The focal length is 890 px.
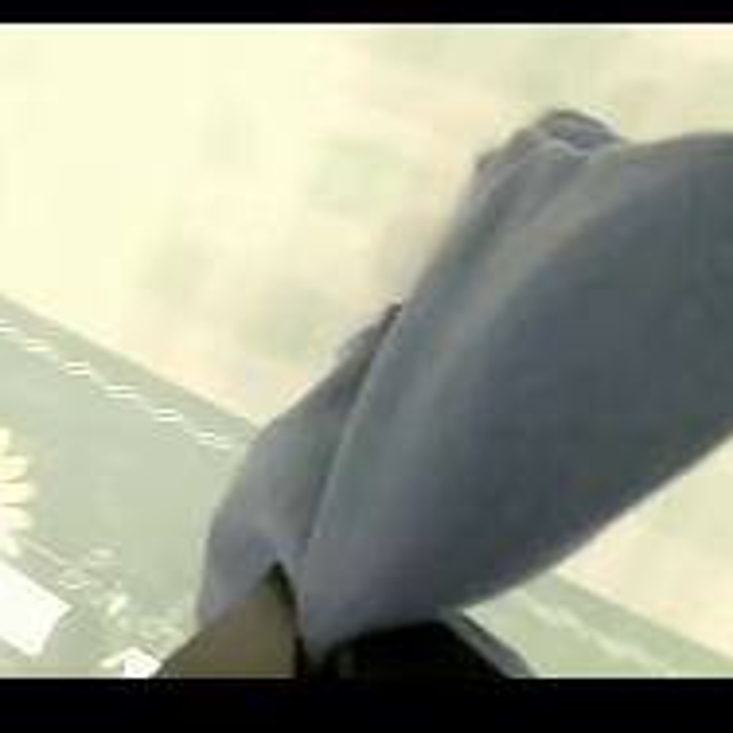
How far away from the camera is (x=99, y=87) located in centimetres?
52.3

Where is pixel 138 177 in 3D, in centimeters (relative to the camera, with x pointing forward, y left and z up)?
(51.8, 13.3, 11.0)

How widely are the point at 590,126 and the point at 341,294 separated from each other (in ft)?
0.478

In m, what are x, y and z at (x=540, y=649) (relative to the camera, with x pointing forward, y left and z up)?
(0.444, -0.086, -0.140)

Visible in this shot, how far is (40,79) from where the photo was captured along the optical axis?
0.540m

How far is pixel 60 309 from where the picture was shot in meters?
0.547

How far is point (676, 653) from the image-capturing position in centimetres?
42.1

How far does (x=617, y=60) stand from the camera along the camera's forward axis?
1.358 ft

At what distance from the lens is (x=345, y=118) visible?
46.6cm

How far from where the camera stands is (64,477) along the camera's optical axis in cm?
55.6

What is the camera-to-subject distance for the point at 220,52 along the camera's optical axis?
19.33 inches

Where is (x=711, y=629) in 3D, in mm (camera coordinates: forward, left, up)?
(414, -157, -120)

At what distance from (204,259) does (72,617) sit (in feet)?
0.820

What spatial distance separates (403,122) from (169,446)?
0.226 meters

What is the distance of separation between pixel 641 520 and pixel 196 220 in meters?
0.284

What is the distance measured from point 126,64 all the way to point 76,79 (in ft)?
0.124

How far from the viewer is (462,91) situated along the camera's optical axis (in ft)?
1.449

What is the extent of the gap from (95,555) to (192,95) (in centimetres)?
28.5
